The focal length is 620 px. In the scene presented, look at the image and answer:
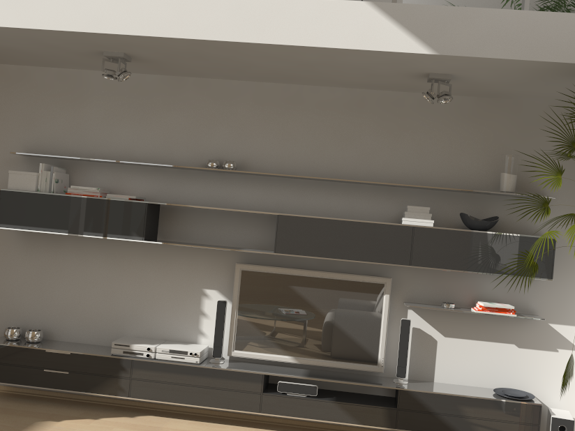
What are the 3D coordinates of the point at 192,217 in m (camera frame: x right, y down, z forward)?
(-0.77, 0.02, 5.02)

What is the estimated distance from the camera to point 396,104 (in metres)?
4.84

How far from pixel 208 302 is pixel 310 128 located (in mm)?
1614

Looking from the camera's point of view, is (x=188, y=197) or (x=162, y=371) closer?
(x=162, y=371)

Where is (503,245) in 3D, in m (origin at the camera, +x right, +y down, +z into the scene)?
(1.57, 0.22, 4.44)

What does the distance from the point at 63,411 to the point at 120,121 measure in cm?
233

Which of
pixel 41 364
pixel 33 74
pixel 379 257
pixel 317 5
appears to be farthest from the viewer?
pixel 33 74

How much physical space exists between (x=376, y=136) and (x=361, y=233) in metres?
0.83

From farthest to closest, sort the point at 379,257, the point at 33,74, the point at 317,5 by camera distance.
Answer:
the point at 33,74 > the point at 379,257 > the point at 317,5

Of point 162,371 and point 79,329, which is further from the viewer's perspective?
point 79,329

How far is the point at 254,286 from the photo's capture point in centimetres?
486

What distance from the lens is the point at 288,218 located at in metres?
4.63

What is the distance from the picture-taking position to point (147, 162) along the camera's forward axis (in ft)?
16.7

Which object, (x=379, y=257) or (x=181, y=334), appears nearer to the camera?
(x=379, y=257)

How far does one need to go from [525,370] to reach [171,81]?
3.60 m

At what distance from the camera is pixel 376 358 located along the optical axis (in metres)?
4.74

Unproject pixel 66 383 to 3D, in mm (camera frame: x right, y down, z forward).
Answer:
(-1696, 1290, 4816)

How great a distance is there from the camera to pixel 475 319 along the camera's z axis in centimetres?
474

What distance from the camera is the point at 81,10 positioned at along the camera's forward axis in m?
4.01

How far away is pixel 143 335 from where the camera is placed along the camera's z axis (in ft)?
16.6

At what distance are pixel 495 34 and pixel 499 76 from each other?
0.46 metres

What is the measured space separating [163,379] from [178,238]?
43.2 inches

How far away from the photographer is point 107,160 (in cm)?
491
